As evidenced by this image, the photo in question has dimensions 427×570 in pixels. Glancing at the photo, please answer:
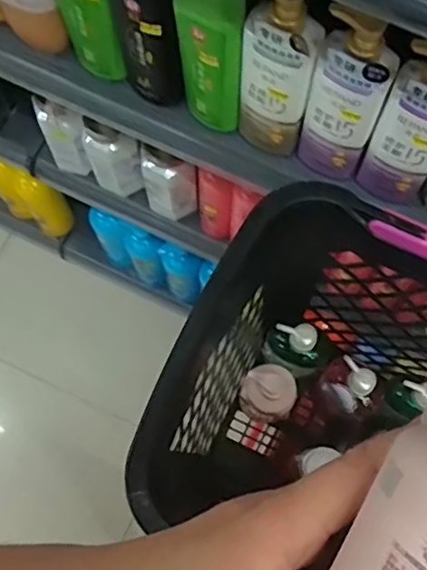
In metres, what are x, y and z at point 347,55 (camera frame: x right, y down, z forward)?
(0.120, -0.203, 0.548)

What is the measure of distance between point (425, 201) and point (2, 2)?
53.1 cm

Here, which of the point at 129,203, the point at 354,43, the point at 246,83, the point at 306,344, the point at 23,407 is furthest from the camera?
the point at 23,407

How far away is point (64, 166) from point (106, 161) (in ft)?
0.41

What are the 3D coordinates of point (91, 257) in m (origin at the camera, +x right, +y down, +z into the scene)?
(-0.284, -0.062, 1.437)

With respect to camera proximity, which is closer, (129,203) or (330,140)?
(330,140)

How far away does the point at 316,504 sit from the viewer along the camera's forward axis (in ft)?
0.67

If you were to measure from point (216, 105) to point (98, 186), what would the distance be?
0.46 metres

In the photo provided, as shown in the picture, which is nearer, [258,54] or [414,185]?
[258,54]

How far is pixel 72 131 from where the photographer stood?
3.246 feet

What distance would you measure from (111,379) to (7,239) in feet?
1.47

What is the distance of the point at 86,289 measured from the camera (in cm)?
151.8

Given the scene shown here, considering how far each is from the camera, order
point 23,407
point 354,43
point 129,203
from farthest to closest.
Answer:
point 23,407 > point 129,203 > point 354,43

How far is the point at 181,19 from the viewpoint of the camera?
0.60 m

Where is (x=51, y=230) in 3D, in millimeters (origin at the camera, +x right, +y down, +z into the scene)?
(-361, -120, 1384)

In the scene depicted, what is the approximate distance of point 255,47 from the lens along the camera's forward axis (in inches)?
23.22

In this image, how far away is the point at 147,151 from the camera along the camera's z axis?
0.95 meters

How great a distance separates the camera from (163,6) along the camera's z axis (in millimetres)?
604

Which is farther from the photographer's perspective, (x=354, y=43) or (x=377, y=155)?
(x=377, y=155)

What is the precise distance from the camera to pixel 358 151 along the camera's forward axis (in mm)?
668

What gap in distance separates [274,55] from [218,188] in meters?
0.36

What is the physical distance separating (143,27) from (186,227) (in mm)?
493

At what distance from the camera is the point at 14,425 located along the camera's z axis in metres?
1.66
